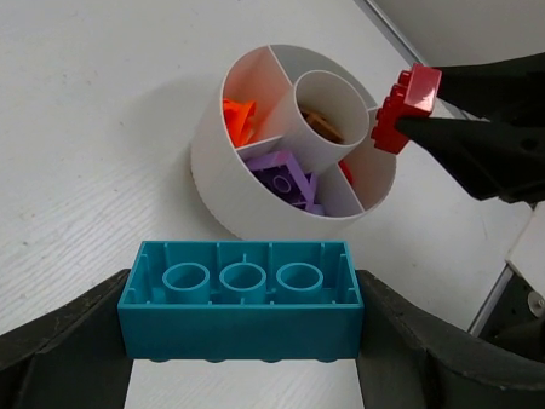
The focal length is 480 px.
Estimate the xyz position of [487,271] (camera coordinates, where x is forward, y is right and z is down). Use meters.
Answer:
(0.519, 0.235, 0.074)

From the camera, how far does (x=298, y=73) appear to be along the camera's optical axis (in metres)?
0.40

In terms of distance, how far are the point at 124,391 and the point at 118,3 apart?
405mm

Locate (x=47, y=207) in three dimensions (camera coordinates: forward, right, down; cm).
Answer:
(33.4, -16.1, 0.2)

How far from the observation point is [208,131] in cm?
33.9

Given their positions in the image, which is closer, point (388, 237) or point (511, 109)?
point (511, 109)

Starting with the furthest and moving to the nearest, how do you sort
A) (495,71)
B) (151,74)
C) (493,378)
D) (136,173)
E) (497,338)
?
1. (497,338)
2. (151,74)
3. (136,173)
4. (495,71)
5. (493,378)

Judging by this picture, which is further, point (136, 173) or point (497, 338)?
point (497, 338)

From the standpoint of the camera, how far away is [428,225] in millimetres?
505

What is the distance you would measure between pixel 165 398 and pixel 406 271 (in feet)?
0.86

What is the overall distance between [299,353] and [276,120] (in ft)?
0.77

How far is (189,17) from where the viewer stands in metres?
0.47

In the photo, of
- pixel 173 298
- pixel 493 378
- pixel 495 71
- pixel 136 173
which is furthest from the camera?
pixel 136 173

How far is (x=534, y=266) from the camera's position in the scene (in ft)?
1.81

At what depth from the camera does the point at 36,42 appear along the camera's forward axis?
15.12 inches

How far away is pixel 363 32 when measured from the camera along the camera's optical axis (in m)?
0.59

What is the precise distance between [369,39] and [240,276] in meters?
0.52

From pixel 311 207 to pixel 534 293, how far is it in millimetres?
346

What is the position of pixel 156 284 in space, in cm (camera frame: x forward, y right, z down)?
(14.2, -3.5, 2.4)

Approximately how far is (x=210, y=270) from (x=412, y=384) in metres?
0.08

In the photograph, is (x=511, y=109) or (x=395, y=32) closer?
(x=511, y=109)

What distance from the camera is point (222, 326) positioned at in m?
0.12

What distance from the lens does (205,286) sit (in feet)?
0.43
